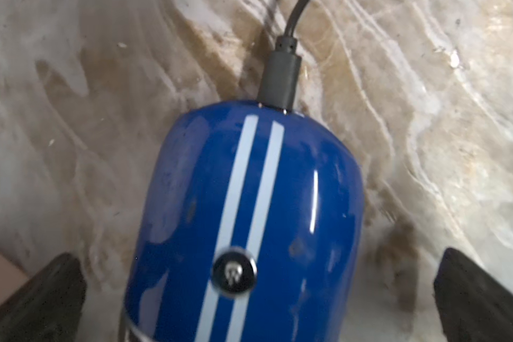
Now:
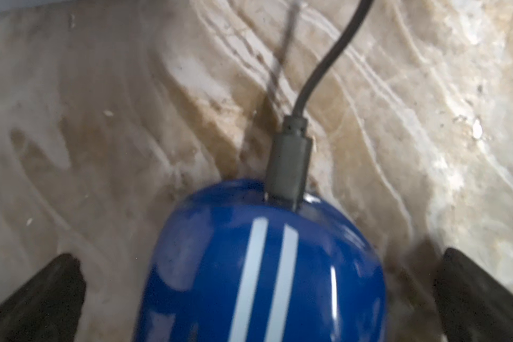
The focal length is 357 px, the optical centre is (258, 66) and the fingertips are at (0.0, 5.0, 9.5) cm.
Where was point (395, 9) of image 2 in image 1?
out of view
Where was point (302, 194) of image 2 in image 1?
[291, 104]
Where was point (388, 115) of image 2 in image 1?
[373, 46]
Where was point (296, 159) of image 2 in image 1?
[286, 72]
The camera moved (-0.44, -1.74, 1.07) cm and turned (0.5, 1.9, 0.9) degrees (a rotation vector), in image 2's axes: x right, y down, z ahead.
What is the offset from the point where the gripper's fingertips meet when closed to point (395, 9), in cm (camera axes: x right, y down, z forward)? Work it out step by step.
In image 1: out of view, so can't triangulate
Estimated depth ≈ 9.6 cm
Right of the camera = (x - centre x) · depth / focal length = (395 - 258) · 9.6 / 357 = 3.7 cm
Down from the camera = (y - centre y) · depth / focal length = (9 - 66) · 9.6 / 357 = -1.5 cm
From the fingertips = (right, down, depth) - fingertips = (3.7, -1.5, 9.6) - (0.0, 5.0, 9.5) = (3.7, -6.5, 0.1) cm
Between the fingers? no
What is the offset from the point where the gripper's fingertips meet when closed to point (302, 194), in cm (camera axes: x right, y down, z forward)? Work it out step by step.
In image 1: (291, 104)
Lens distortion: small
Without the rotation = (291, 104) rotated by (-0.5, -1.9, -0.9) degrees = (280, 107)
Shift in y = 107 - 194 = -87 px
Pixels from centre = 107 - 66 = 41 px
Depth = (focal length · move down - pixels from centre · move ahead) / shift = (357 · (-1.74) - 41 · 1.07) / (-87) = (-621.18 - 43.87) / (-87) = -665.05 / (-87) = 7.6 cm
Right of the camera ≈ 0.9 cm
Down from the camera ≈ 2.5 cm
From the fingertips = (right, down, depth) - fingertips = (0.9, 2.5, 7.6) - (0.0, 5.0, 9.5) = (0.9, -2.5, -1.9) cm
Between the fingers? no
